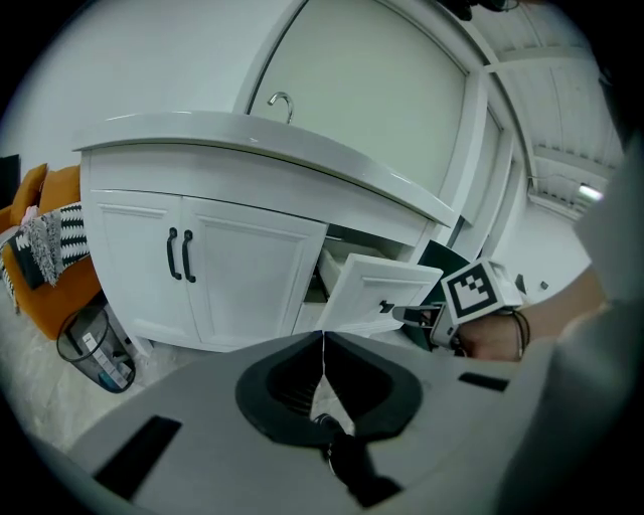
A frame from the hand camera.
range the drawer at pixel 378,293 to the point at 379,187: 20.7 centimeters.
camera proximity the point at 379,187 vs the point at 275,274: The point at 379,187.
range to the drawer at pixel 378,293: 29.0 centimeters.
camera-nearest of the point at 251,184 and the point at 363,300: The point at 251,184.
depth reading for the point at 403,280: 28.4 centimeters.
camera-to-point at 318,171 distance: 25.8 centimeters.
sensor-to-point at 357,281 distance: 24.9 centimeters.
